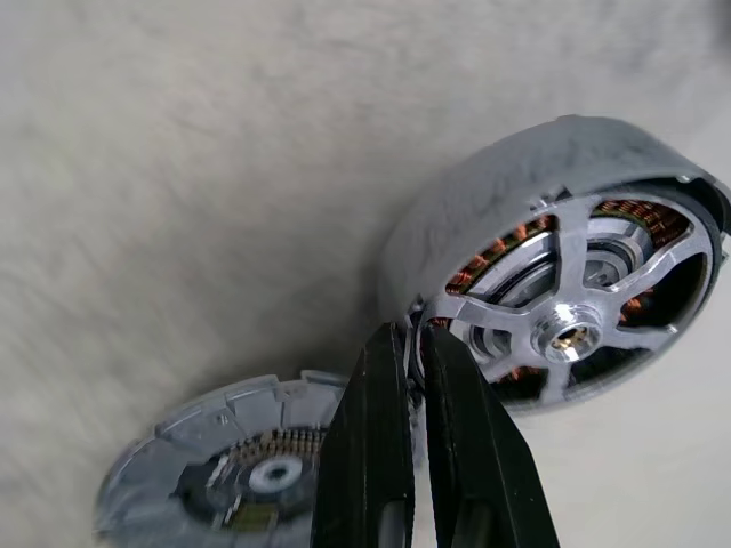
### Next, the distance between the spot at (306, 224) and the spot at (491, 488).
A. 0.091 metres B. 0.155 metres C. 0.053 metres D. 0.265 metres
A

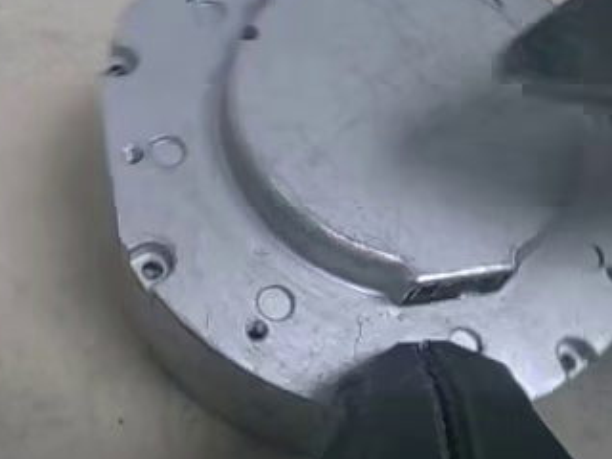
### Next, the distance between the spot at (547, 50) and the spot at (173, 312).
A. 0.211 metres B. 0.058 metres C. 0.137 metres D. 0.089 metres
B

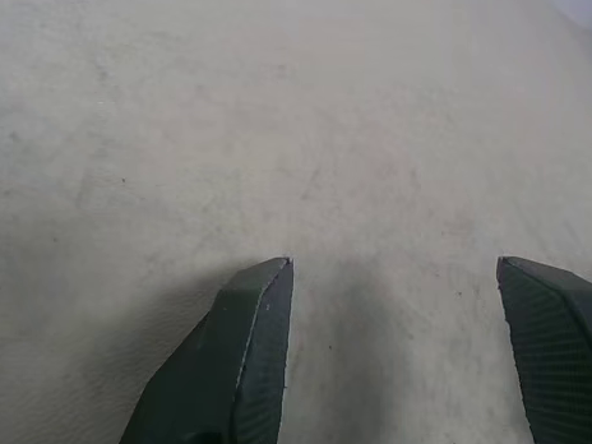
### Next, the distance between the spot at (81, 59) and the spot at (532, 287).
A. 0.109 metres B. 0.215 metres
A

